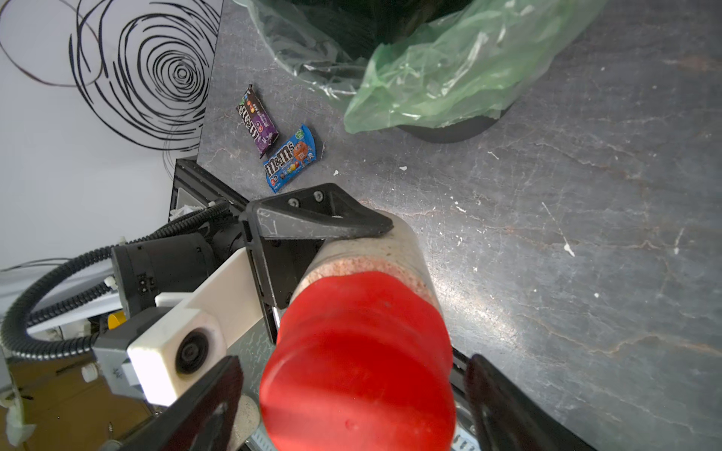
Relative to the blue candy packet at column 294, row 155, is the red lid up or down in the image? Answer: Down
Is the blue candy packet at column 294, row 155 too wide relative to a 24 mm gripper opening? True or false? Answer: True
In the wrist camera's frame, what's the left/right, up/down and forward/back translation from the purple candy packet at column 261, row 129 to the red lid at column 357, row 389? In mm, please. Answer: 171 mm to the right; 208 mm down; 398 mm back
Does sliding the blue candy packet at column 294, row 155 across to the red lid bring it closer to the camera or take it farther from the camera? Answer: Closer
